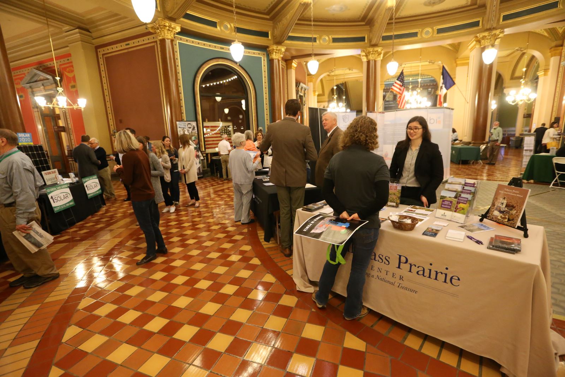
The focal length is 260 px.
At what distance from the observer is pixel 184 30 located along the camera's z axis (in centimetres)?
759

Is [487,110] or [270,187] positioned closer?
[270,187]

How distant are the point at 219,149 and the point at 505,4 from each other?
10374mm

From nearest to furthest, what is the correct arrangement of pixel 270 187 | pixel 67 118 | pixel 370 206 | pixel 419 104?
pixel 370 206 < pixel 270 187 < pixel 67 118 < pixel 419 104

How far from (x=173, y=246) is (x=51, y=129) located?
36.9 ft

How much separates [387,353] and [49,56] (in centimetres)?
1309

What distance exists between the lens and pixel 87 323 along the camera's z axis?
219 cm

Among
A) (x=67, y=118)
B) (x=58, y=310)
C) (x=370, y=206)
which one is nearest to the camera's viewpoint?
(x=370, y=206)

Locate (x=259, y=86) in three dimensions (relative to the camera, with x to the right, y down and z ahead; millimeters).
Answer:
(-833, -3747, 9594)

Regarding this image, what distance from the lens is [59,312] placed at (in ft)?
7.72

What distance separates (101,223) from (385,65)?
14.6 m

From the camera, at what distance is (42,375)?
5.64 feet

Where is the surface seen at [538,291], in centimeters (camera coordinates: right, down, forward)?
(129, 52, 132)

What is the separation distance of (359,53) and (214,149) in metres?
7.41

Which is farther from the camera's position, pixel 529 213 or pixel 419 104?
pixel 419 104

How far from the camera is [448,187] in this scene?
2004 millimetres

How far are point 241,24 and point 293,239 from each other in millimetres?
8633

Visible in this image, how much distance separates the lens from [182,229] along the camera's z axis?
167 inches

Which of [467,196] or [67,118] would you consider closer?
[467,196]

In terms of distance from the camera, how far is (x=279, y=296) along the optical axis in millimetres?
2424

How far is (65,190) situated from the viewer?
14.6ft

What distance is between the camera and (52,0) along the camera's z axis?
6.64 m

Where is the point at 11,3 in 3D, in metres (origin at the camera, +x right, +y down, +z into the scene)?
(-6.72, -4.60, 6.51)
